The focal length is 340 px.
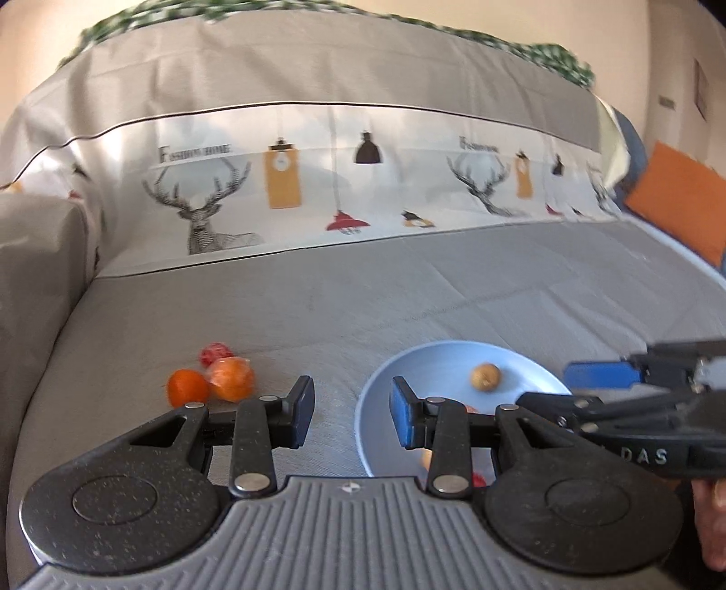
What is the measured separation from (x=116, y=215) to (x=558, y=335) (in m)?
0.69

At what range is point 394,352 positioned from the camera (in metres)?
0.34

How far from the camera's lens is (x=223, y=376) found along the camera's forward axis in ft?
0.83

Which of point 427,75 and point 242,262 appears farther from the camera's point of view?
point 427,75

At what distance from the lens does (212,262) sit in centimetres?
46.9

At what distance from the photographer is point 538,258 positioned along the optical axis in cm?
54.5

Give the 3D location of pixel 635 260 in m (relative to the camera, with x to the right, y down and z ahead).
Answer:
(0.673, -0.102, 0.596)

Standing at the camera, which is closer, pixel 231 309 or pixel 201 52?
pixel 231 309

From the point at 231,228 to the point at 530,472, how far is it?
0.56 m

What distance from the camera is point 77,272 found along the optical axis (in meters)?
0.33

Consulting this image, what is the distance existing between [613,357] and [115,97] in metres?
0.84

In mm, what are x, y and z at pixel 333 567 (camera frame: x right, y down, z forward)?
(-3, 41, 41)

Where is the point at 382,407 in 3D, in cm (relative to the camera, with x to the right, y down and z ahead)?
(2.2, 8.3, 26.1)

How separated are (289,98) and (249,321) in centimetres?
41.3

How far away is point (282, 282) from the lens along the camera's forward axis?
43.4 cm

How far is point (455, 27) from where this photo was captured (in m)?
0.67

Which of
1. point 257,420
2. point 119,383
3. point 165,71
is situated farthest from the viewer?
point 165,71

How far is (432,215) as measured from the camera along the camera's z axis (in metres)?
0.65

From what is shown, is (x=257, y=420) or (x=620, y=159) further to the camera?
(x=620, y=159)

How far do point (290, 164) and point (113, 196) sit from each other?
1.051 feet

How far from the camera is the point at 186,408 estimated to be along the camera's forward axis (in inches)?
3.42

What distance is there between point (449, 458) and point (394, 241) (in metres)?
0.51

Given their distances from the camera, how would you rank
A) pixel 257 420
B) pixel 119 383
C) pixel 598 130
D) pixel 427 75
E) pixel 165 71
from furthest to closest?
pixel 598 130, pixel 427 75, pixel 165 71, pixel 119 383, pixel 257 420
